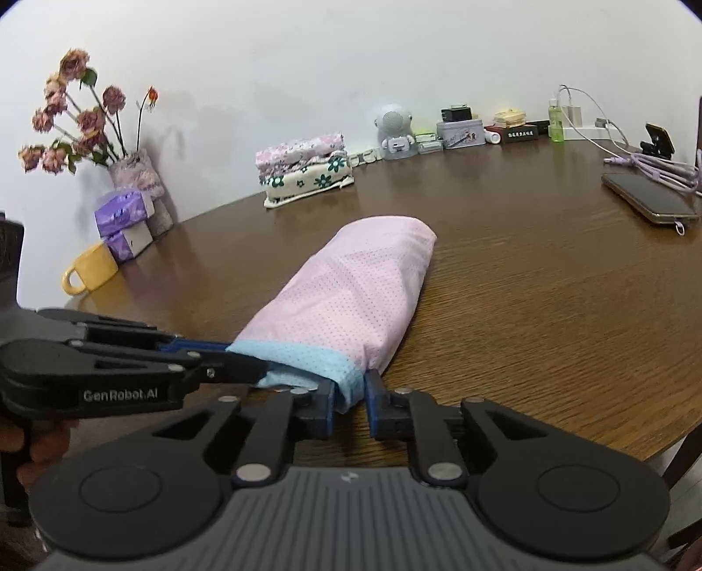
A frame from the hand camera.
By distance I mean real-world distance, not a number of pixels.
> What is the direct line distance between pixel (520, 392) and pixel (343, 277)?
About 12.1 centimetres.
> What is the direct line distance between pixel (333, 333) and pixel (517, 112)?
About 82.5 centimetres.
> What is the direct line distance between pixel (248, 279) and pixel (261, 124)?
About 57.3 centimetres.
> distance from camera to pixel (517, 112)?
Somewhere near 66.4 centimetres.
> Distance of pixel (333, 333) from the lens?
The depth is 16.1 centimetres.
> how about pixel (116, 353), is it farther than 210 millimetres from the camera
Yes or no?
no
